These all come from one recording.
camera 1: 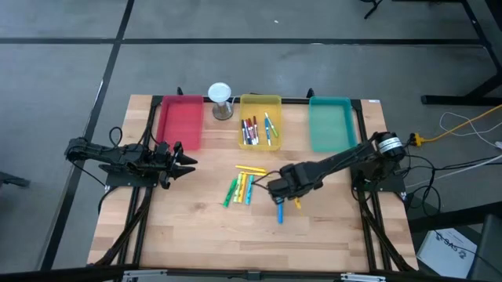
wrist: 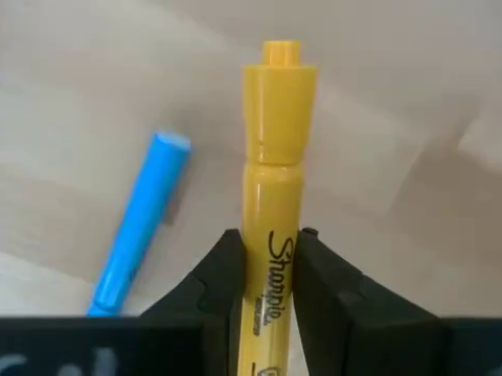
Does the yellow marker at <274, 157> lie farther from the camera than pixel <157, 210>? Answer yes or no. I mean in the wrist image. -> no
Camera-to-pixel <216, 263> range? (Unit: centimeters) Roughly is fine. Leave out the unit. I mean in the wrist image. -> 7
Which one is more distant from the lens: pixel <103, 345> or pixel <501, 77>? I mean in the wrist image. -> pixel <501, 77>
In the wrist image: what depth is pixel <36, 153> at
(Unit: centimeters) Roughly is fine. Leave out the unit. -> 15
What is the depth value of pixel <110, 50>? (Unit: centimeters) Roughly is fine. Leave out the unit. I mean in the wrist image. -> 14
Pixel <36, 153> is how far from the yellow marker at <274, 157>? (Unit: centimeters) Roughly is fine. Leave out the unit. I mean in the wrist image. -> 12
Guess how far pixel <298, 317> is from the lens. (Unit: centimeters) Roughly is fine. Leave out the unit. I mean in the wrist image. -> 10
